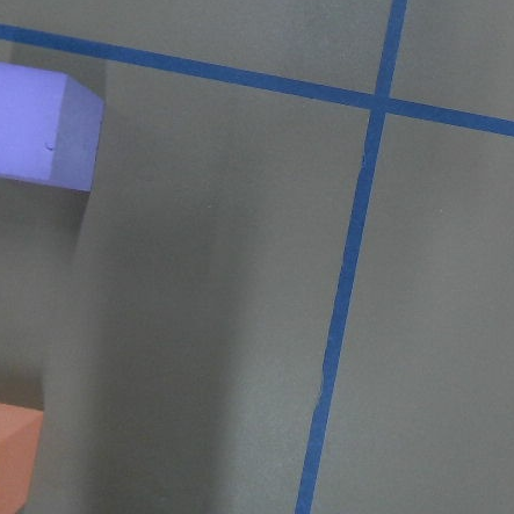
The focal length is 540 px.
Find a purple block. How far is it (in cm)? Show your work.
Location: (19, 118)
Opposite edges: (13, 179), (33, 67)
Span in the image = sqrt((33 - 13)**2 + (179 - 67)**2) = 114 px
Actual span ~ 6.3 cm
Depth = focal length * actual span / span in the image = 540 * 6.3 / 114 = 29.8 cm
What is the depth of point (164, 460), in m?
0.355
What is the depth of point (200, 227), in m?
0.357
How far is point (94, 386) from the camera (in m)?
0.354
